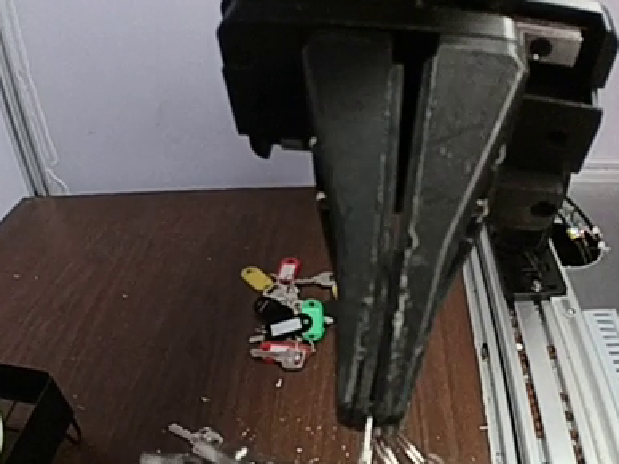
How far is the surface at [471, 10] from me, looking through this camera (mm)? Format: JSON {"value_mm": 115}
How far is the surface at [527, 302] from me, looking through this camera (mm)? Format: JSON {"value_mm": 527}
How far is the surface at [375, 348] from me, looking through this camera (mm)? Format: JSON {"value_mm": 93}
